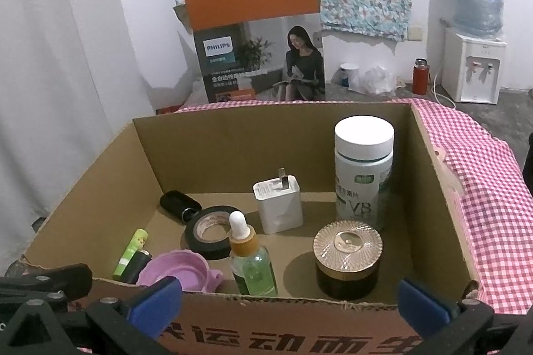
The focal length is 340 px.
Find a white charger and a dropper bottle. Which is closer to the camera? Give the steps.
White charger: at (277, 197), depth ~ 31.4 cm
Dropper bottle: at (252, 268), depth ~ 23.2 cm
Compare the depths: 23.2 < 31.4
Closer to the camera: dropper bottle
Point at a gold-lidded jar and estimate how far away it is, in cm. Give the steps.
Location: (347, 248)
Edge pixels: (316, 259), (380, 259)
Apparent size = 380 - 316 = 64 px
True size ~ 4.8 cm
Depth = focal length * true size / apparent size = 340 * 4.8 / 64 = 25.5 cm
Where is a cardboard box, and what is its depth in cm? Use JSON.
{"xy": [244, 9], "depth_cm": 98.5}
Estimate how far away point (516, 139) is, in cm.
125.3
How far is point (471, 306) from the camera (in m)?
0.082
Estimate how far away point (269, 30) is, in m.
1.041
